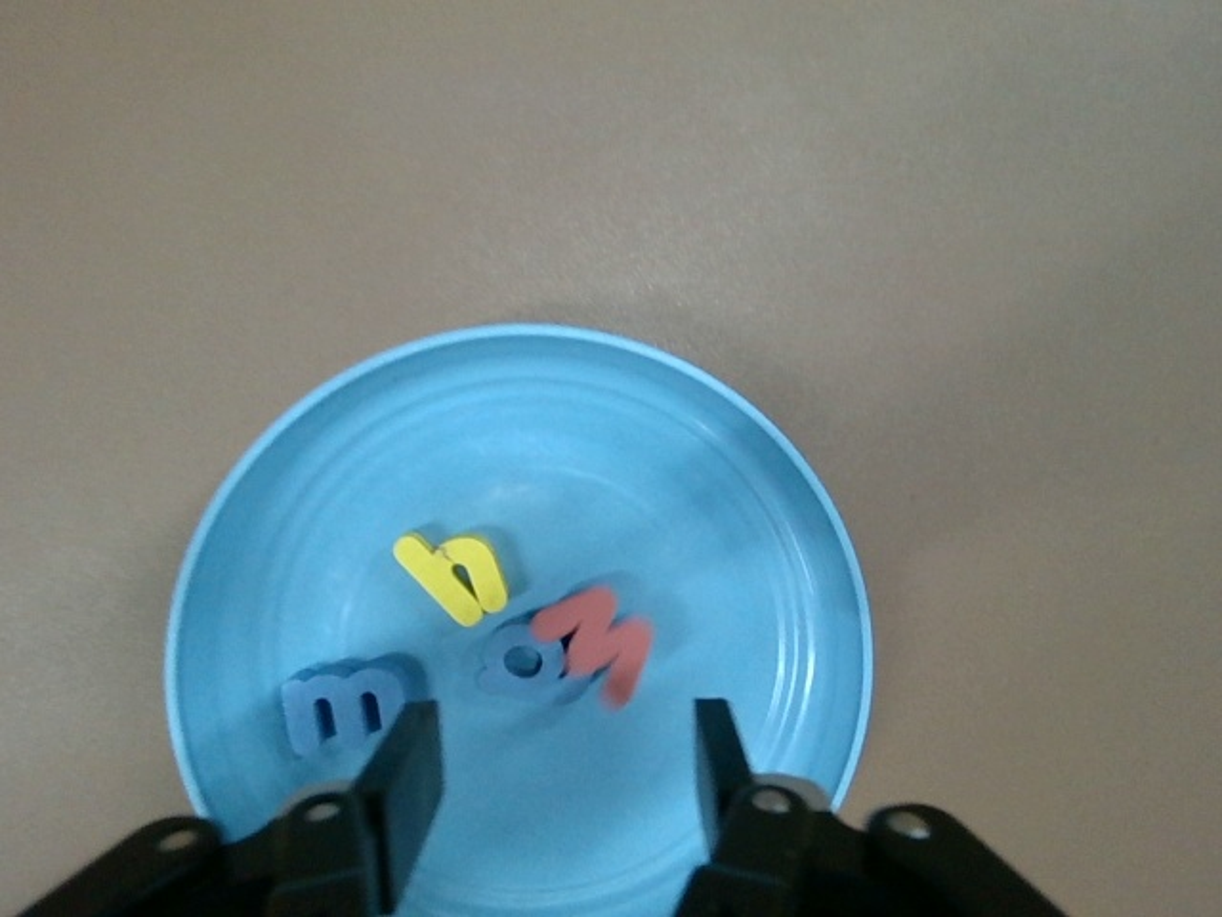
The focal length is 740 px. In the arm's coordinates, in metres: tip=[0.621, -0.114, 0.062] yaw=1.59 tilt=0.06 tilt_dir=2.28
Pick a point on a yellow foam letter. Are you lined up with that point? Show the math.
Yellow foam letter: pixel (453, 574)
Where the gripper would land: (568, 645)
Offset right in the picture: about -0.034 m
Offset up in the picture: about 0.023 m
Picture right, in the arm's axes = (cos(yaw), sin(yaw)) = (cos(1.59), sin(1.59)) = (-0.019, 1.000)
Picture up, in the arm's axes = (-sin(yaw), cos(yaw)) = (-1.000, -0.019)
Move = offset right * picture right + offset up * picture up = -0.034 * (-0.019, 1.000) + 0.023 * (-1.000, -0.019) = (-0.022, -0.034) m
Target = tip + move = (0.621, -0.114) + (-0.022, -0.034) = (0.599, -0.148) m
Distance to move = sqrt((-0.022)^2 + (-0.034)^2) = 0.040 m
Lined up (within 0.02 m)? 0.040 >= 0.02, so no
